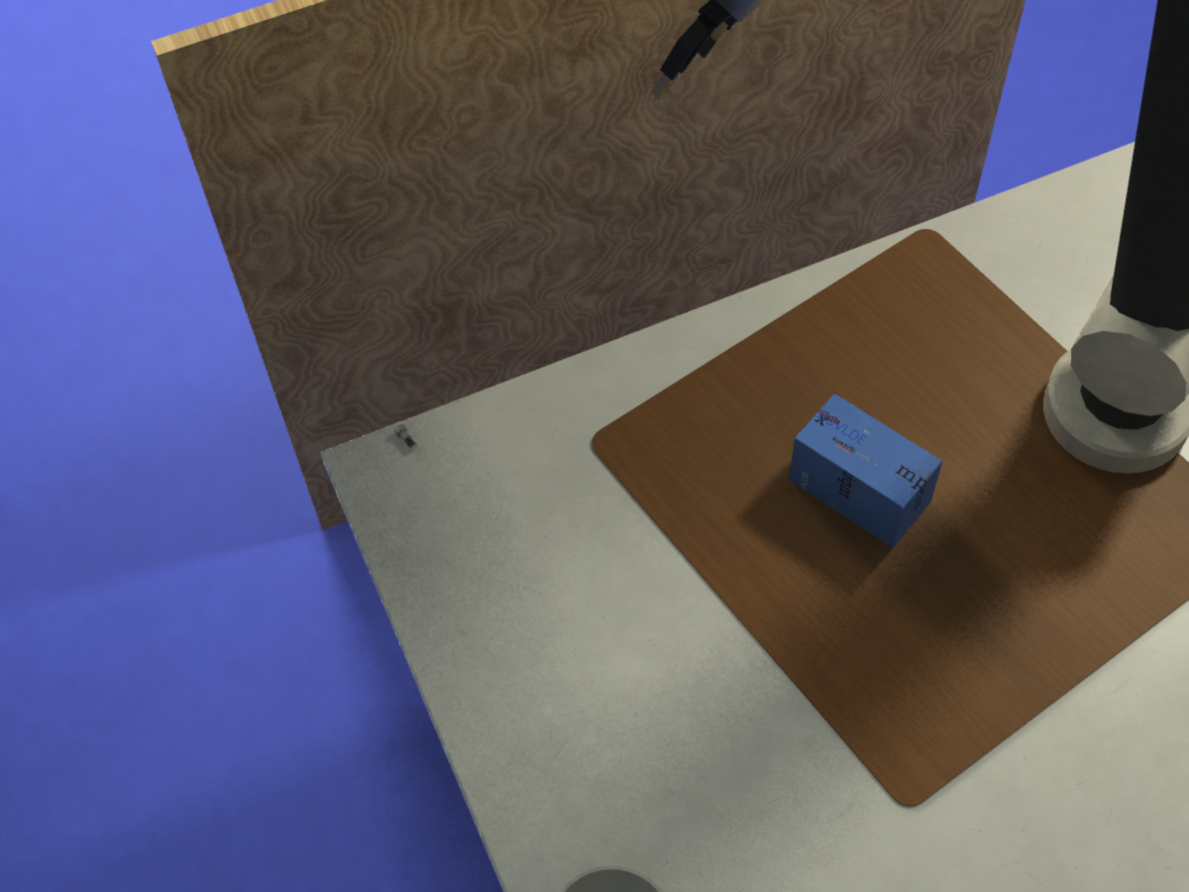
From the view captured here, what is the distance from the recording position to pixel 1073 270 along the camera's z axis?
5.593 feet

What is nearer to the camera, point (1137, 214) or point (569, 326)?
point (1137, 214)

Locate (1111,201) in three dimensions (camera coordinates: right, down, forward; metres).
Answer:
(0.547, -0.258, 1.751)

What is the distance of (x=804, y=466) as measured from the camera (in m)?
1.541

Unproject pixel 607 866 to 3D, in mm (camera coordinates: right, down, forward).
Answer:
(11, 346, 1362)

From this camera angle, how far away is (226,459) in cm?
233.3

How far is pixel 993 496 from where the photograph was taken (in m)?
1.564

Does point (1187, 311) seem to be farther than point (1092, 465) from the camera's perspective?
No

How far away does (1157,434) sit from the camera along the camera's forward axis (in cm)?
155.3

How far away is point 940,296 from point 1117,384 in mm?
256

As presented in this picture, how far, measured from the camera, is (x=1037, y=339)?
1.657 m

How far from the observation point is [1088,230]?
68.17 inches

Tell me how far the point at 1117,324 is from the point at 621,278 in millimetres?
785

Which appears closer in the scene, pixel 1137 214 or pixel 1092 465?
pixel 1137 214

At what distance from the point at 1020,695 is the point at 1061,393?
305mm

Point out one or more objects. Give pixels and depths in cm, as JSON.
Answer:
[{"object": "box", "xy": [864, 470], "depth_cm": 149.6}]

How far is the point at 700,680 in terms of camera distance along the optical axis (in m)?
1.476

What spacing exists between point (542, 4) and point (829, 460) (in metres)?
0.550
